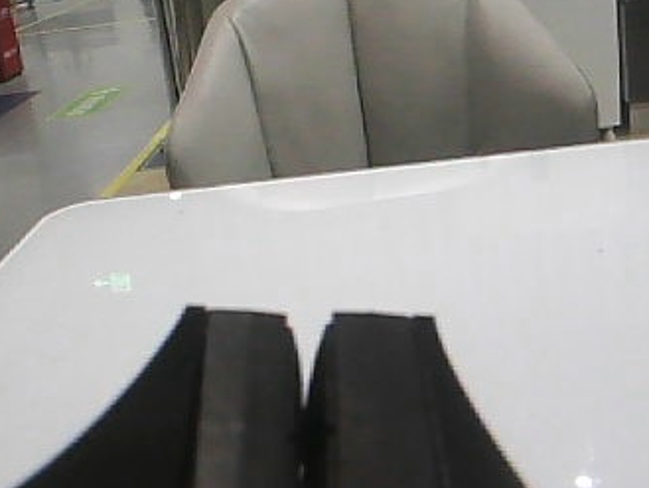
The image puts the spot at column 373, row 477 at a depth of 86 mm.
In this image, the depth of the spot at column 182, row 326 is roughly 110 mm.
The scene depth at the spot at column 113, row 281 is 750 mm.
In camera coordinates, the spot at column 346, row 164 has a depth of 1203 mm.
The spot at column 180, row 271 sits 749 mm from the camera.
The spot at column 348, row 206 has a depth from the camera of 845 mm.
